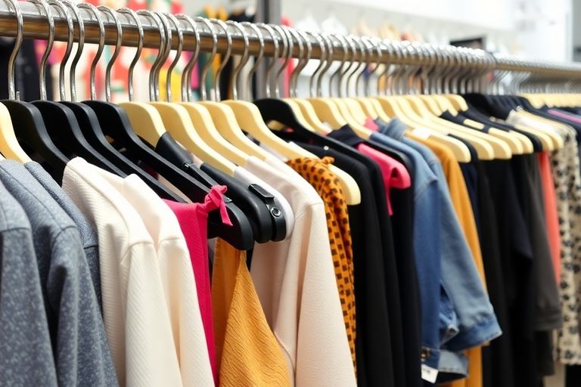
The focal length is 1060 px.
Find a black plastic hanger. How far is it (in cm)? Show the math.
Position in the image: (162, 164)
Opposite edges: (99, 8), (240, 248)
Size in pixels = √((240 - 99)² + (248 - 8)²) = 278 px
Real size ≈ 37.8 cm
Depth = focal length × real size / size in pixels = 1060 × 37.8 / 278 = 144.1 cm
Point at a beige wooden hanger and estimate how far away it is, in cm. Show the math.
Position in the image: (271, 137)
Opposite edges: (226, 30), (349, 203)
Size in pixels = √((349 - 226)² + (203 - 30)²) = 212 px
Real size ≈ 33.5 cm
Depth = focal length × real size / size in pixels = 1060 × 33.5 / 212 = 167.5 cm
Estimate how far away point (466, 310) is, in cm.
174.1
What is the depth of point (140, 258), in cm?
123.0
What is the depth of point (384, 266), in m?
1.60
